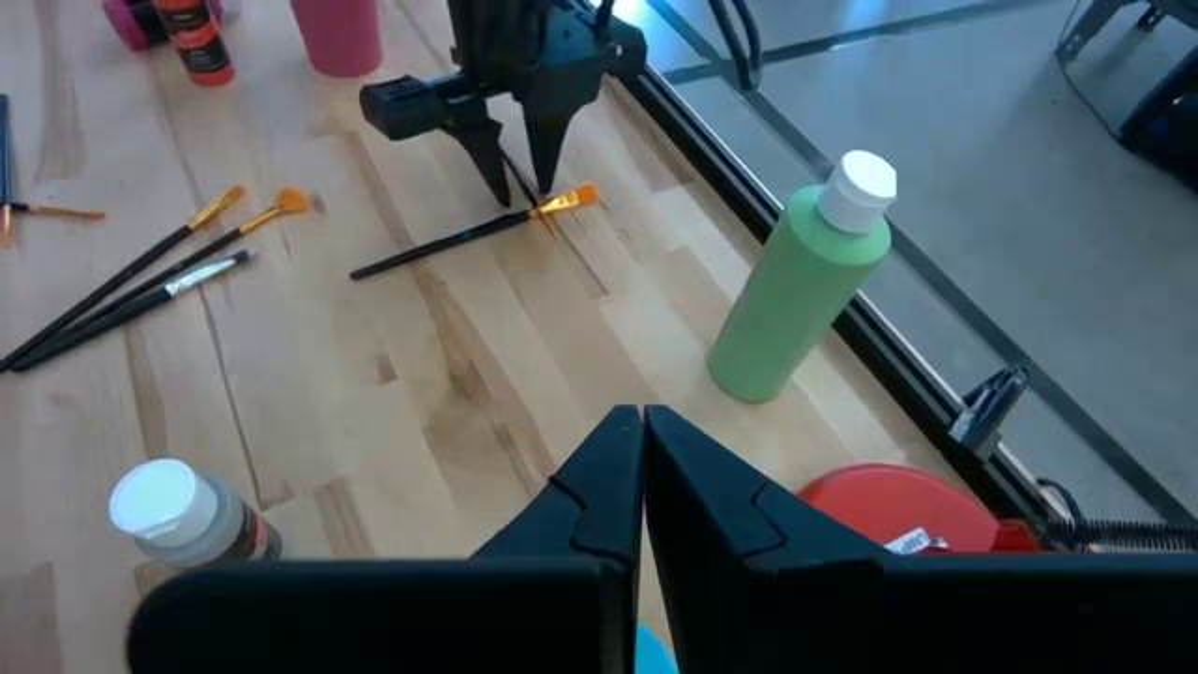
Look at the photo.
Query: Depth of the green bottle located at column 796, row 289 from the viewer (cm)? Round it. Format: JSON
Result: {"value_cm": 29}
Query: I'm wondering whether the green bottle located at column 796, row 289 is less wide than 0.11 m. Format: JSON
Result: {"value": true}
